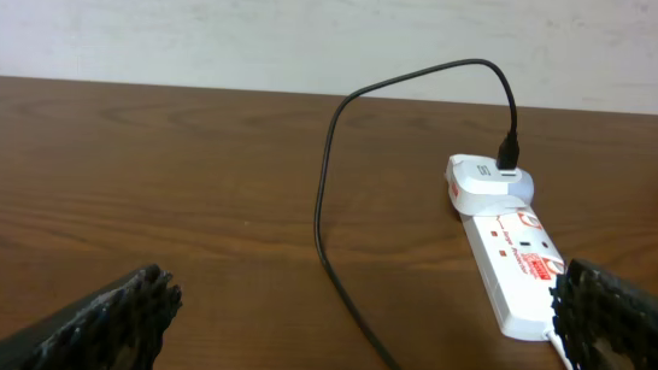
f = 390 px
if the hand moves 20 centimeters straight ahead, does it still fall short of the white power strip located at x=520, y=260 No
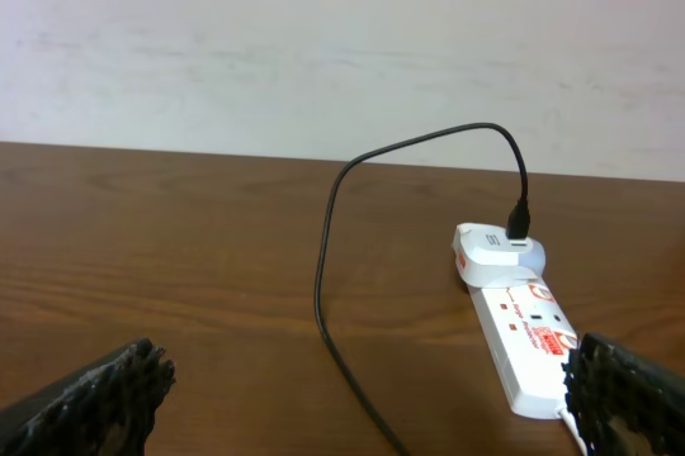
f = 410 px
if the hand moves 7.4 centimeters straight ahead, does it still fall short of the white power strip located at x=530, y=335 Yes
